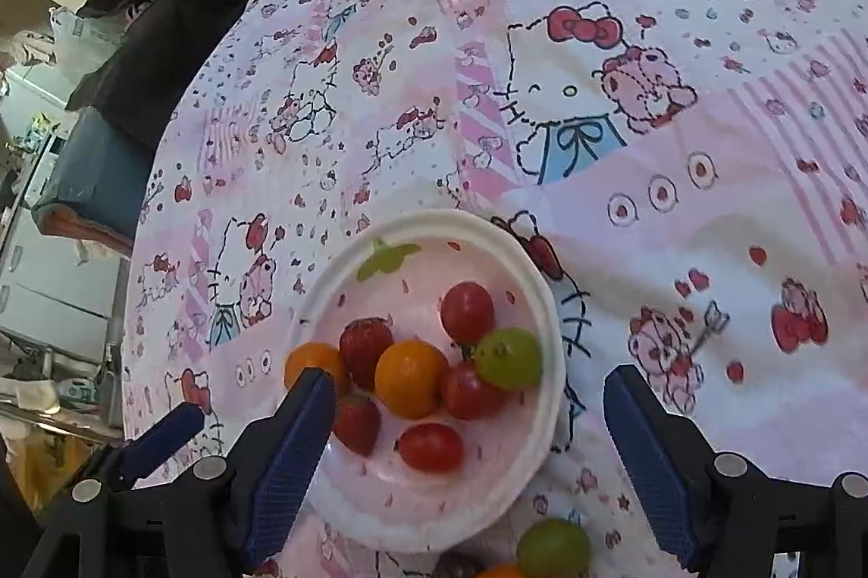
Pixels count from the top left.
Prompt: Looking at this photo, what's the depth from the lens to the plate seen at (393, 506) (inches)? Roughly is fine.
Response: 9 inches.

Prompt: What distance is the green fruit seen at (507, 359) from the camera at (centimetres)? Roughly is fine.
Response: Somewhere near 21 centimetres.

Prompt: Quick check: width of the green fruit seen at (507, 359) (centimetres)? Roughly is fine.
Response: It measures about 3 centimetres.

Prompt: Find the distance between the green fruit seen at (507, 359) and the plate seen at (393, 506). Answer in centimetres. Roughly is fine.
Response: Roughly 12 centimetres.

